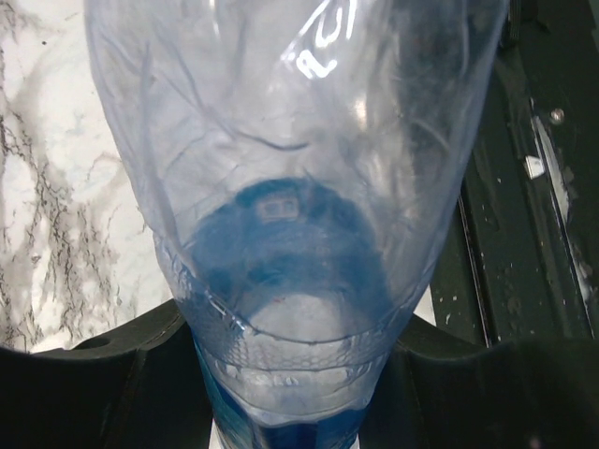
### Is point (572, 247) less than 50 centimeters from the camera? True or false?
true

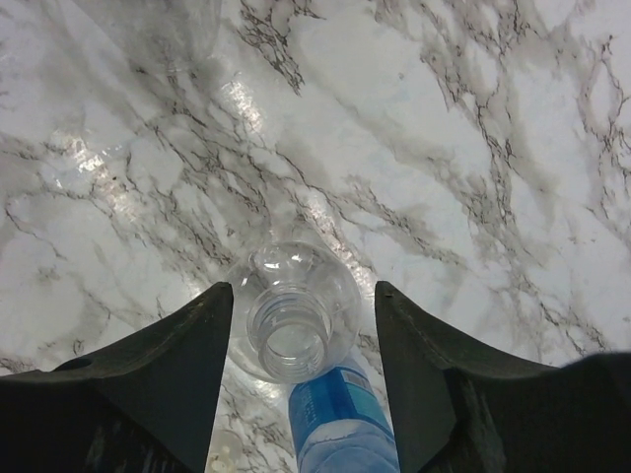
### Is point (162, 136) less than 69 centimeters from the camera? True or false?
true

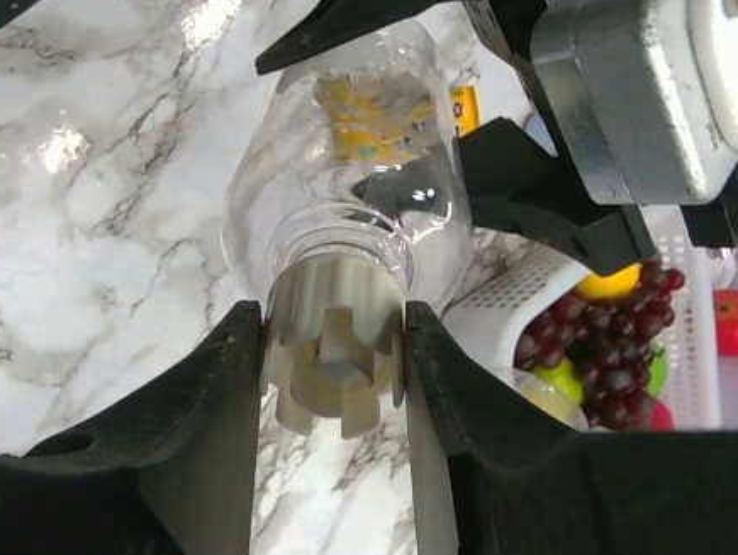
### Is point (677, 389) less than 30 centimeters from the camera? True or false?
false

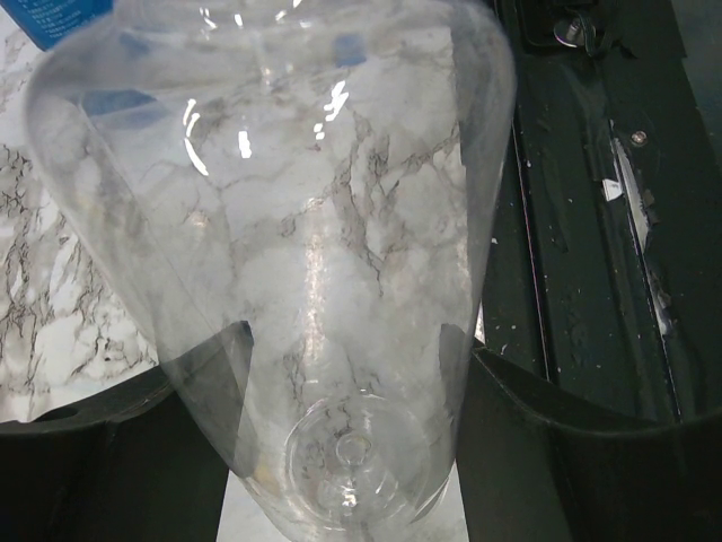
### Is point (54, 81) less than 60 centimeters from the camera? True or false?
true

